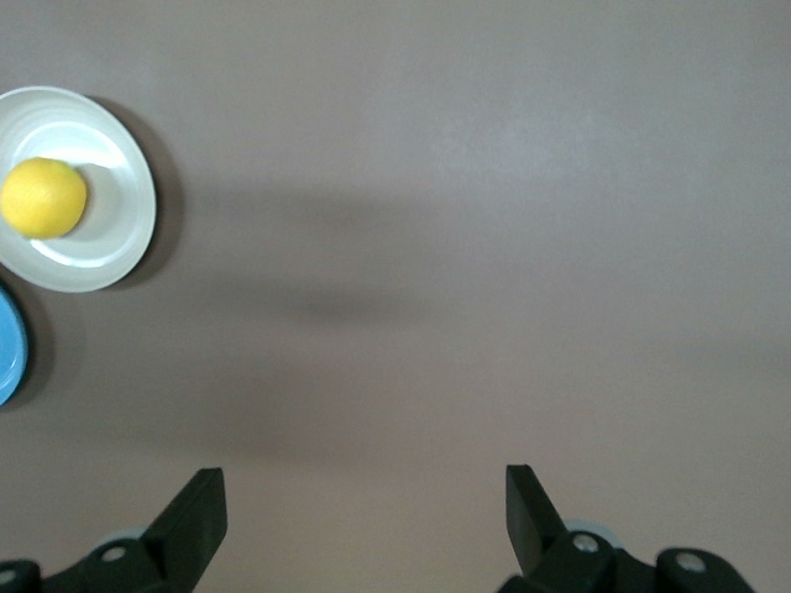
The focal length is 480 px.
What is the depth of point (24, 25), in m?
0.45
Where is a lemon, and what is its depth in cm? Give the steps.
Pixel: (43, 198)
Opposite edges: (24, 236), (61, 162)
Size in pixels = √((61 − 24)² + (236 − 162)²) = 83 px
Physical size ≈ 8.0 cm
Depth = focal length × physical size ÷ size in pixels = 480 × 8.0 ÷ 83 = 46.3 cm
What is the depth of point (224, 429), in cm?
54.5
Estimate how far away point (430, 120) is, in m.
0.45
